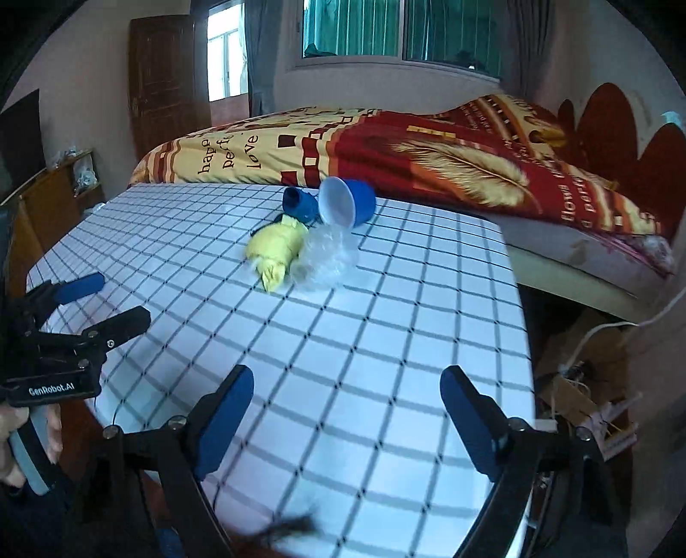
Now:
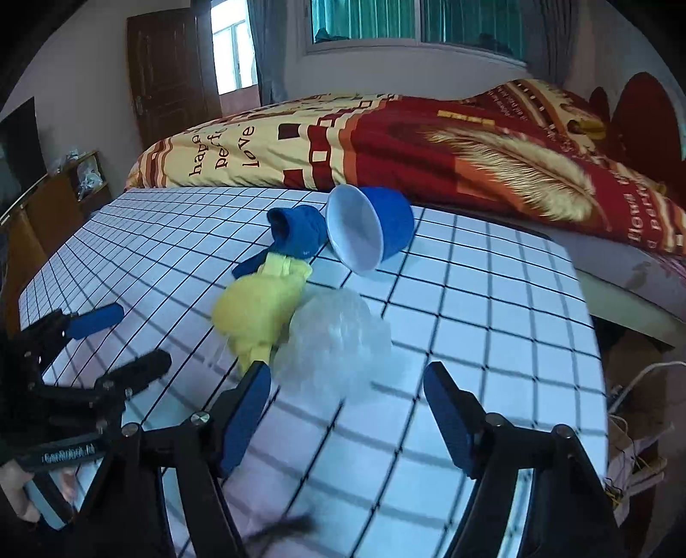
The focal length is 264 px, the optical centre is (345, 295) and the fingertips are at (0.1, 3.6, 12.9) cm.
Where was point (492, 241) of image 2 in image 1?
[436, 219]
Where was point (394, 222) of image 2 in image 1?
[364, 202]
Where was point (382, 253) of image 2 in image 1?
[354, 219]
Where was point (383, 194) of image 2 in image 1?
[358, 185]
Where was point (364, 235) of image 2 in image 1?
[342, 213]
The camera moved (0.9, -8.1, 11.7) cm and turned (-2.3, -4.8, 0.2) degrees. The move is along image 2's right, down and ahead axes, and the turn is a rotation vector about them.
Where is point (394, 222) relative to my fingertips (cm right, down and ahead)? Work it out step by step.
Same point in image 1: (364, 202)
Lens distortion: too large to triangulate
Depth by eye: about 21.4 cm
Right of the camera: about 4.1 cm
Down from the camera: about -6.2 cm
From the fingertips = (right, down, depth) - fingertips = (4.1, -6.2, 21.4) - (0.1, 3.6, 12.9) = (4.0, -9.8, 8.5) cm
Between the fingers? no
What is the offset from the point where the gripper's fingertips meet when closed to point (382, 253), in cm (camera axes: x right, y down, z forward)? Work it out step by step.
Same point in image 1: (354, 219)
Lens distortion: too large to triangulate
Depth by eye: about 21.4 cm
Right of the camera = (x - centre x) * depth / focal length = (382 - 345) * 21.4 / 264 = 3.0 cm
Down from the camera = (y - centre y) * depth / focal length = (253 - 295) * 21.4 / 264 = -3.4 cm
From the fingertips = (right, down, depth) - fingertips = (3.0, -3.4, 21.4) - (0.1, 3.6, 12.9) = (2.9, -7.0, 8.5) cm
Between the fingers? no
